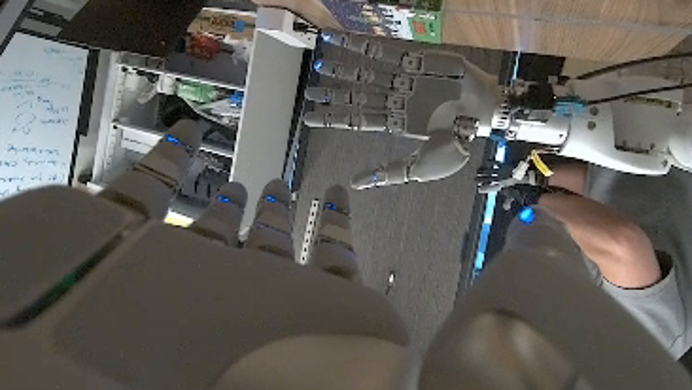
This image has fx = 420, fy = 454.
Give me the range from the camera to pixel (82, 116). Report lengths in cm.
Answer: roughly 199.7 cm
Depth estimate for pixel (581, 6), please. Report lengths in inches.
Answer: roughly 19.3 in
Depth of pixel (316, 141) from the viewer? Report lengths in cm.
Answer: roughly 222.3 cm
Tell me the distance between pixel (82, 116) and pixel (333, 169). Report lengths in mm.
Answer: roughly 1238 mm
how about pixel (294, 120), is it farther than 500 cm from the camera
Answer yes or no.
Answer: no
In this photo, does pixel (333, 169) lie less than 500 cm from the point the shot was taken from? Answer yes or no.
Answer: yes
